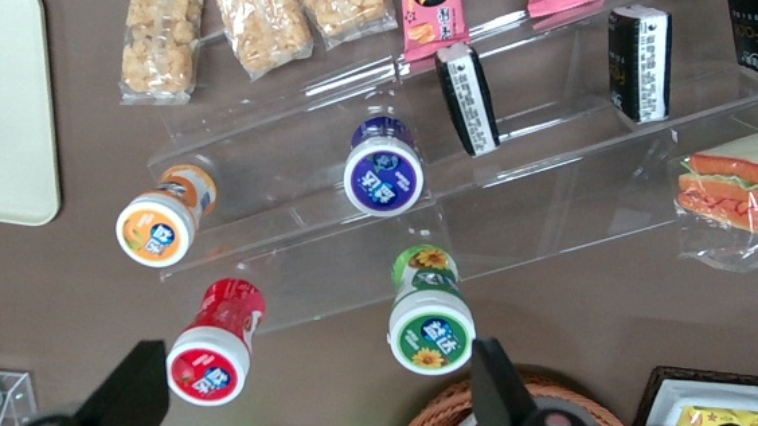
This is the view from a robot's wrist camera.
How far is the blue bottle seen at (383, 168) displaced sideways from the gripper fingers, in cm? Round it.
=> From here, 3 cm to the right.
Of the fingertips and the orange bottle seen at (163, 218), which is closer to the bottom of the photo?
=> The fingertips are nearer the bottom of the photo than the orange bottle seen at (163, 218).
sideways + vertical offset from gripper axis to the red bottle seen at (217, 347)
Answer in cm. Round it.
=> Move the gripper 8 cm to the left and 9 cm down.
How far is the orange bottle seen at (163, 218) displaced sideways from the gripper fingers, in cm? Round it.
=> From here, 13 cm to the left.
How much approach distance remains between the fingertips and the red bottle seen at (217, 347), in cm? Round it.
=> 17 cm.
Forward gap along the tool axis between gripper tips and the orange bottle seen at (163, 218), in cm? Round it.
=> That'd be 22 cm.
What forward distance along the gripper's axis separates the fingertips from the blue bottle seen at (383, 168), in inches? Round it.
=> Approximately 8 in.
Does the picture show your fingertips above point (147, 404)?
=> Yes.
